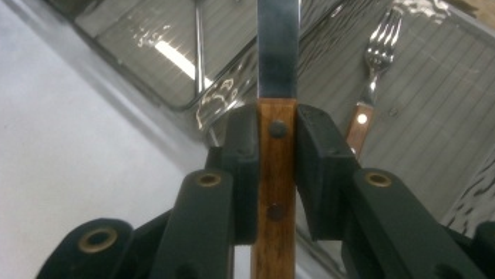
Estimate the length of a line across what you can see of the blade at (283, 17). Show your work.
True span ≈ 1.1 cm
Edge pixels: (258, 17), (299, 17)
Span in the image = 299 - 258 = 41 px
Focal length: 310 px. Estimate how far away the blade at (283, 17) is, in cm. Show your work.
Depth = focal length * true span / span in the image = 310 * 1.1 / 41 = 8.3 cm
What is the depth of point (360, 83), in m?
0.265
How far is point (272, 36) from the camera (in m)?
0.086
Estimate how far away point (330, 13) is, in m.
0.206
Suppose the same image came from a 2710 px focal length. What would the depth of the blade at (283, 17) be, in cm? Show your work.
Depth = focal length * true span / span in the image = 2710 * 1.1 / 41 = 72.7 cm
